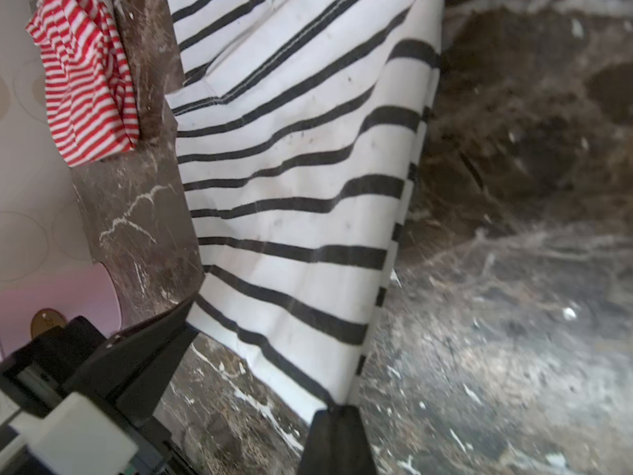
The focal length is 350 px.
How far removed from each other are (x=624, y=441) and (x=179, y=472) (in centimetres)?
51.9

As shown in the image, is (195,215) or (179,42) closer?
(179,42)

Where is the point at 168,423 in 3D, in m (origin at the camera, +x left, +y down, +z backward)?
(0.204, 0.242, -0.507)

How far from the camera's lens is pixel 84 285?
53.2 centimetres

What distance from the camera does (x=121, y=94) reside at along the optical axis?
0.338 meters

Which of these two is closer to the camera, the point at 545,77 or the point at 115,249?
the point at 545,77

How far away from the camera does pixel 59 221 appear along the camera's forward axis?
2.082ft

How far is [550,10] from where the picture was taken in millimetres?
104

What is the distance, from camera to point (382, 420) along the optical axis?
19.9 cm

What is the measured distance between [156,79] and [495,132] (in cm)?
28.7

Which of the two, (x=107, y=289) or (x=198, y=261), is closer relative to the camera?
(x=198, y=261)

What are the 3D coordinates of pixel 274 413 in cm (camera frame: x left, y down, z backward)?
(3.2, 13.1, -28.5)

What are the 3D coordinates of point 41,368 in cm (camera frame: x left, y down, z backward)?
(15.0, 6.7, -20.3)

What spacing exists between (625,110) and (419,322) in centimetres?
10.9

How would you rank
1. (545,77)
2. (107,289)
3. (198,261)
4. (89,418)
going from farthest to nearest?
(107,289), (198,261), (89,418), (545,77)

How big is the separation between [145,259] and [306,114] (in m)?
0.326

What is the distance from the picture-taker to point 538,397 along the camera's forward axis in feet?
0.438

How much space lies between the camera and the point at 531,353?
0.432 feet

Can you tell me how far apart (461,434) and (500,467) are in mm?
19

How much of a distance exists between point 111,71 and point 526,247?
0.372 m

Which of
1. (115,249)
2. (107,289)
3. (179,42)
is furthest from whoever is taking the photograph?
(107,289)

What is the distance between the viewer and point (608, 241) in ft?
0.349

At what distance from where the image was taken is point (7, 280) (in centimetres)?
59.1
